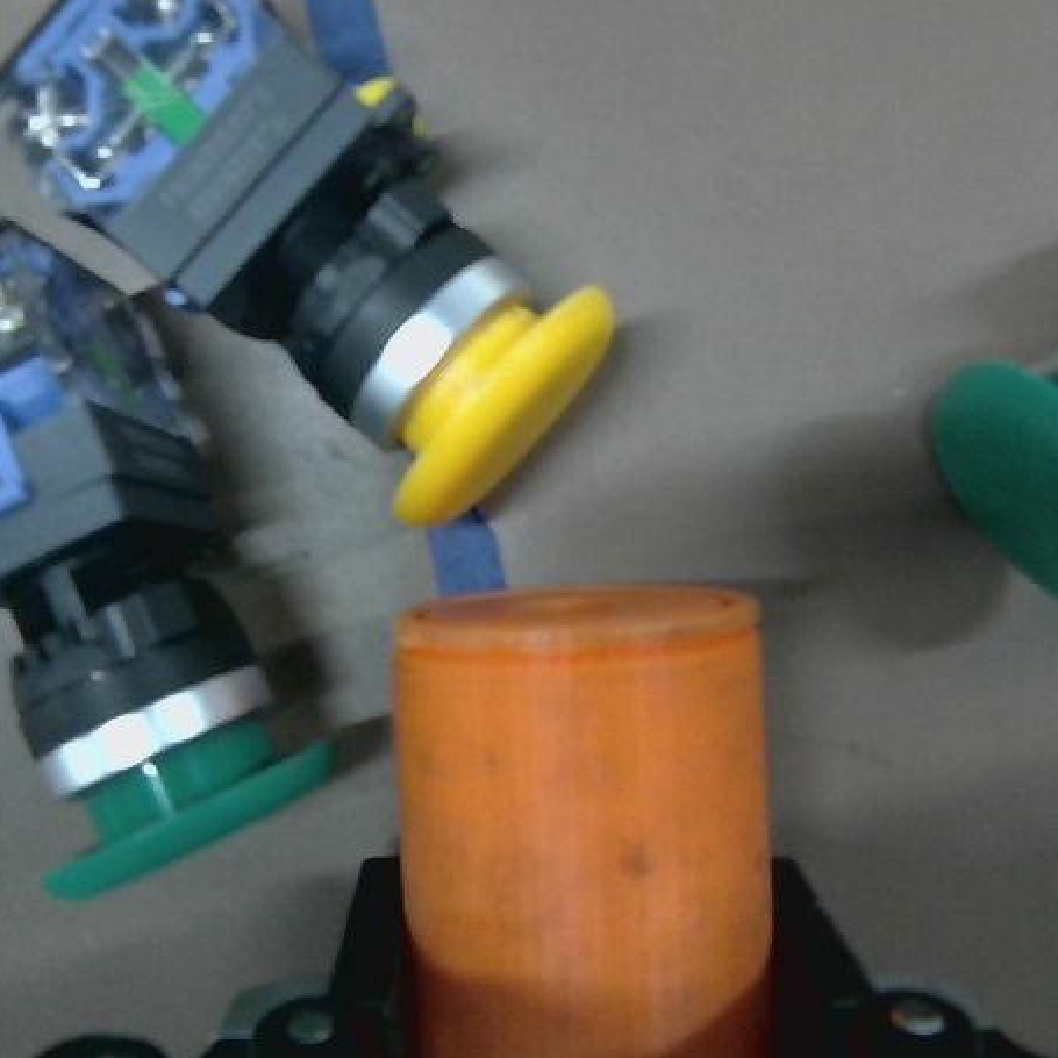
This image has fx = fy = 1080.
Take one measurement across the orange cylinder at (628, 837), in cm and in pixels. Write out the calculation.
Real size ≈ 4.1 cm
Endpoints: (403, 847), (768, 831)
Apparent size = sqrt((768 - 403)^2 + (847 - 831)^2) = 365 px
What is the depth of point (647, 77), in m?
0.158
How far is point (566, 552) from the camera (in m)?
0.161
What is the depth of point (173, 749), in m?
0.128
